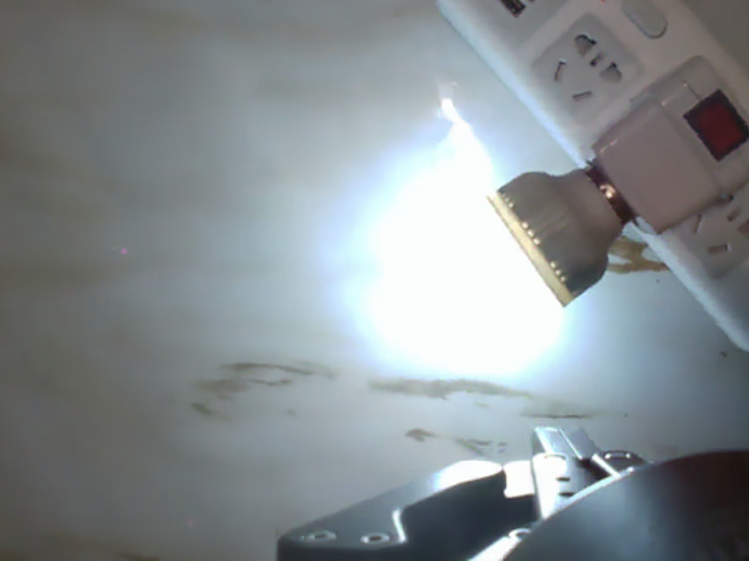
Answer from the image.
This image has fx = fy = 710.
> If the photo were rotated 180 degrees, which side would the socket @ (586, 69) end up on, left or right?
left
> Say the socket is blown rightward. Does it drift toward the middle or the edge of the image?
the edge
